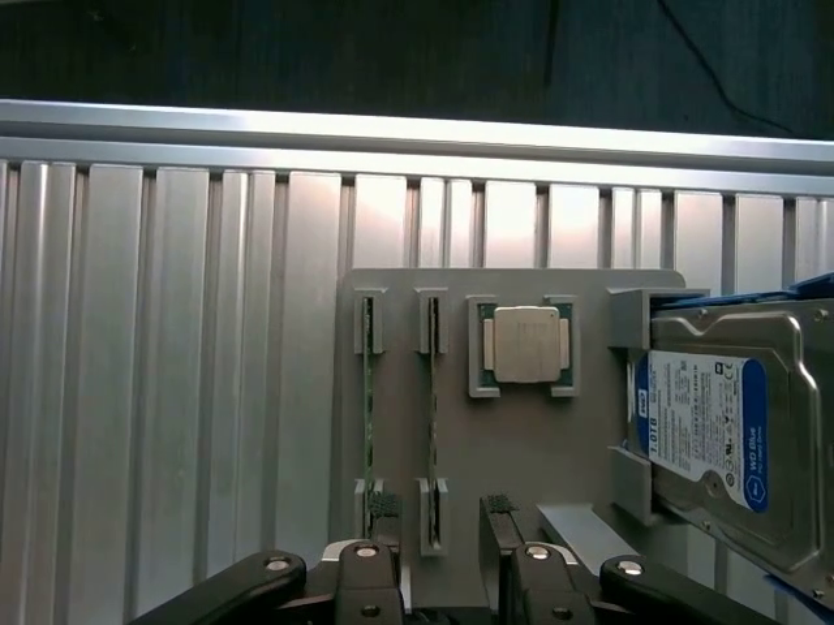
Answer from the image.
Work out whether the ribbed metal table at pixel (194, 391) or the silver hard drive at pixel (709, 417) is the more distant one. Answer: the ribbed metal table
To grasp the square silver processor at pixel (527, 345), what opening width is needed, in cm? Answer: about 3.8 centimeters
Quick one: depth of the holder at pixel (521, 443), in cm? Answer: about 30.4 centimeters
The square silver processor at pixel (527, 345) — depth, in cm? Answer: about 29.2 centimeters
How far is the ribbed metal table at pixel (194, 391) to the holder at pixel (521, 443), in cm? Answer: about 19.7 centimeters
